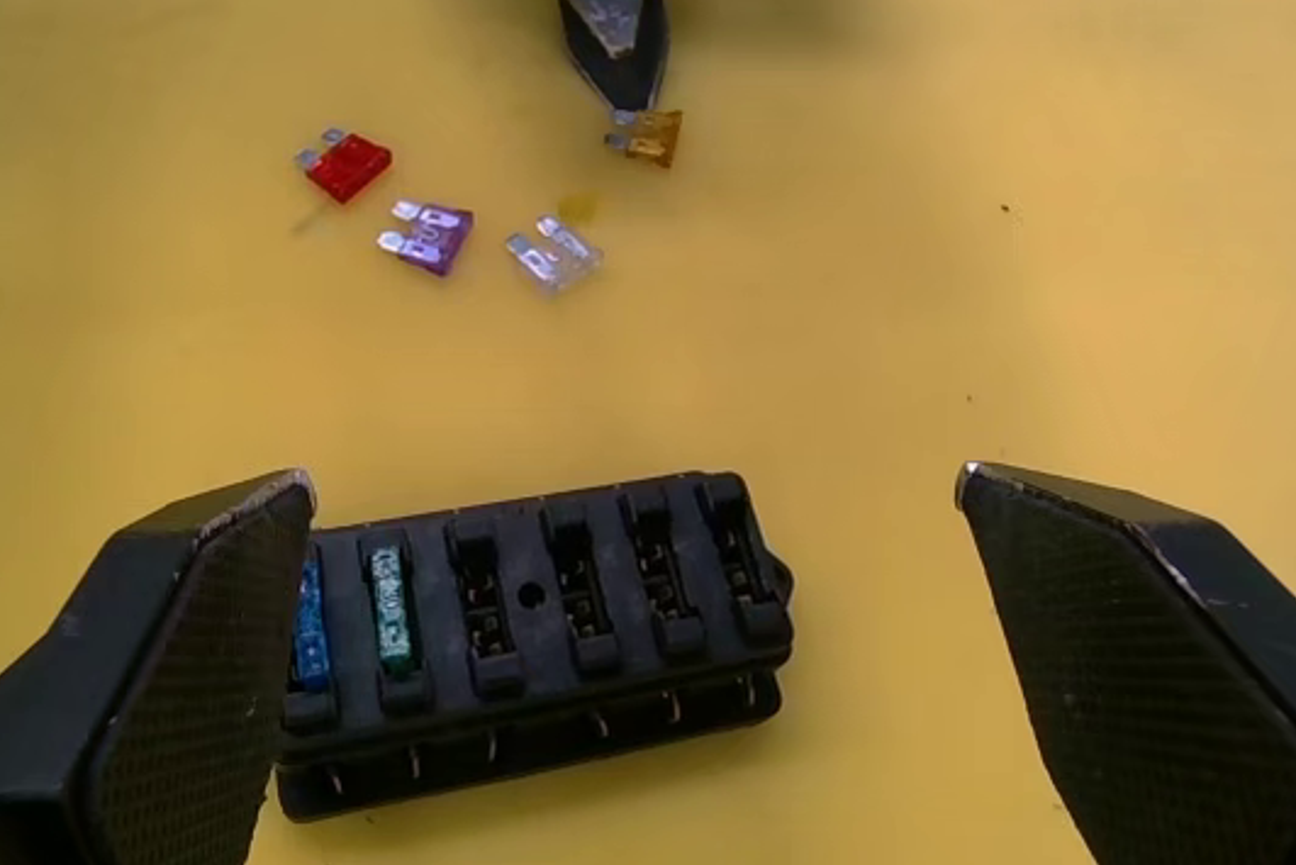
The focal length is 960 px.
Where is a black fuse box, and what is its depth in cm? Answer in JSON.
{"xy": [532, 634], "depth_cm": 16.0}
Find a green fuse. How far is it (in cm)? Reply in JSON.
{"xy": [395, 651], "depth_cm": 15.0}
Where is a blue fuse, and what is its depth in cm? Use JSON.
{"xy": [315, 651], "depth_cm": 15.1}
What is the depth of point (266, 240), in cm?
22.4
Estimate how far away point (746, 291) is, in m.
0.236
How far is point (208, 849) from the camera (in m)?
0.073
